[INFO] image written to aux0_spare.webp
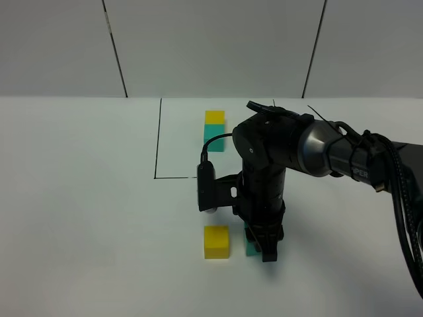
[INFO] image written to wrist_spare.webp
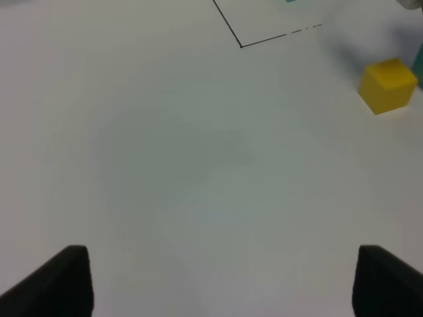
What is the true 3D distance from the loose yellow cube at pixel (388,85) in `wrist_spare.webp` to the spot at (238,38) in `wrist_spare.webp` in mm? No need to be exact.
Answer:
My estimate is 195 mm.
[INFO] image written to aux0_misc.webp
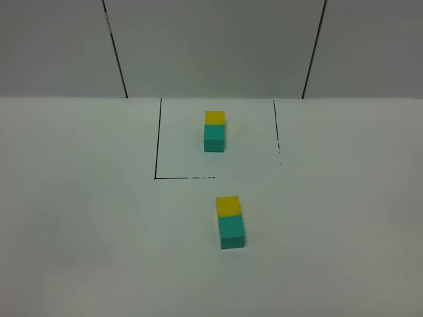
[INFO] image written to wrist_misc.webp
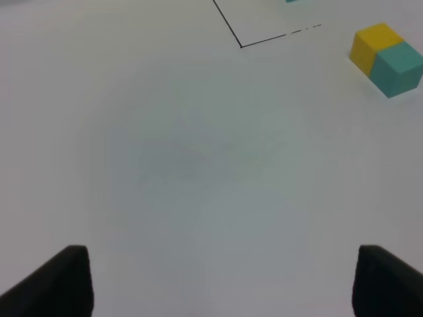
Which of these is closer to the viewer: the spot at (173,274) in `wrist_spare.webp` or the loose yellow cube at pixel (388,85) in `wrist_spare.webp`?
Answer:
The spot at (173,274) in `wrist_spare.webp` sits closer.
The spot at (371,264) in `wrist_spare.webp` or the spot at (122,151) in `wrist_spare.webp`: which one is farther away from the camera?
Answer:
The spot at (122,151) in `wrist_spare.webp` is more distant.
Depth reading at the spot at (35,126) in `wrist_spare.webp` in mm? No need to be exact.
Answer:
It's roughly 437 mm from the lens.
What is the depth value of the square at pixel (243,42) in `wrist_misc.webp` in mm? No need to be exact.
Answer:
Roughly 510 mm from the viewpoint.
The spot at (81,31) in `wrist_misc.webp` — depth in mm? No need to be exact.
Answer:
Depth: 532 mm.
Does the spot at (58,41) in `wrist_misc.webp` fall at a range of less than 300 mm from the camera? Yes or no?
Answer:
no
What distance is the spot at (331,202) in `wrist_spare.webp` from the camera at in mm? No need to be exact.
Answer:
It's 371 mm away.
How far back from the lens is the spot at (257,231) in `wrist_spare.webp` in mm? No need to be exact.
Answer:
Maybe 356 mm.
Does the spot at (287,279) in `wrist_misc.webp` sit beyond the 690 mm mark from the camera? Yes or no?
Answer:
no
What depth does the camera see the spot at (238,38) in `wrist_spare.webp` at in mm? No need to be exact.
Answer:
Somewhere near 514 mm.
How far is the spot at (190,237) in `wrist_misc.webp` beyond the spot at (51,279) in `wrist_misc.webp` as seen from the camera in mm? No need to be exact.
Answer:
By about 261 mm.
